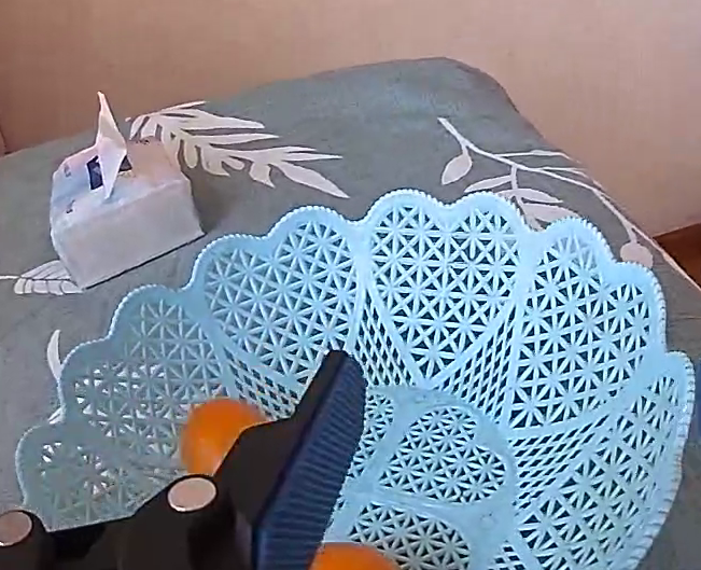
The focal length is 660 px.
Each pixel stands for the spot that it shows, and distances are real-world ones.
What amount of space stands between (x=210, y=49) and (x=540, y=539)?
112.5 cm

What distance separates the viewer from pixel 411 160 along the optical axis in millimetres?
437

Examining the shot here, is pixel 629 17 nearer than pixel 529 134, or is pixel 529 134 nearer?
pixel 529 134

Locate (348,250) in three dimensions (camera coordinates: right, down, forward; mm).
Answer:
(-1, -14, 277)

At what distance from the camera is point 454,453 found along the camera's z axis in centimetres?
22.2

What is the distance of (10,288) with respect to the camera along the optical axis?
42.1 cm

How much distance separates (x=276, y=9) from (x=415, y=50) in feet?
0.885

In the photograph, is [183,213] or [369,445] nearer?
[369,445]

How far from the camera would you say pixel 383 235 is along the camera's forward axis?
0.273 meters

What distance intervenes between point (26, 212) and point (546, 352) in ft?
1.502

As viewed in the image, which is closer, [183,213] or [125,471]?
[125,471]

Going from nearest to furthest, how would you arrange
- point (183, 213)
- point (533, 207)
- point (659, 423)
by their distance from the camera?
point (659, 423), point (533, 207), point (183, 213)

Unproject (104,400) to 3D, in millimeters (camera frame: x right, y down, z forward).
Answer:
(-95, 45, 240)

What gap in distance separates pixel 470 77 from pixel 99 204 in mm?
319

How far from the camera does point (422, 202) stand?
263mm

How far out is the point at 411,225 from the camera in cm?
26.7

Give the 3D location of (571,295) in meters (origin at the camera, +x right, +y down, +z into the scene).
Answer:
(0.075, 0.004, 0.218)

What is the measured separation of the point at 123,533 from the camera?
77mm

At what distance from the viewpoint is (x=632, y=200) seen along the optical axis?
135.8cm

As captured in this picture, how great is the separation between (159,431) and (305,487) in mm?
170

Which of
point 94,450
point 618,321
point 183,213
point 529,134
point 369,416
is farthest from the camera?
point 529,134

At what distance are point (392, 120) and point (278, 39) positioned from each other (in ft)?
2.421

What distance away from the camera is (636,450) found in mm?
162
